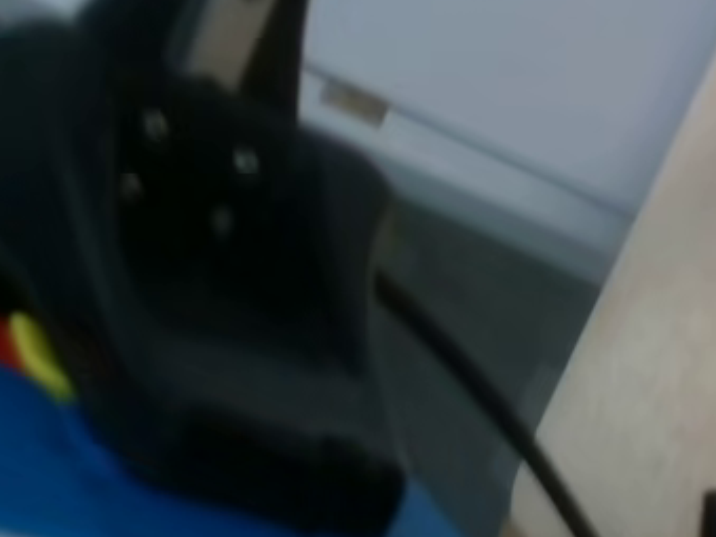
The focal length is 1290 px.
[INFO] estimated depth of point (x=575, y=390): 23.0 inches.
[INFO] distance between point (x=552, y=432) and point (x=531, y=197): 4.3 inches.
[INFO] viewer distance to point (x=577, y=390): 22.9 inches.
[INFO] depth to point (x=531, y=197): 23.9 inches.
[INFO] depth at point (x=596, y=159): 23.8 inches.
[INFO] camera range to point (x=564, y=464): 22.6 inches.
[INFO] point (x=655, y=504) distance from viewpoint: 20.3 inches.
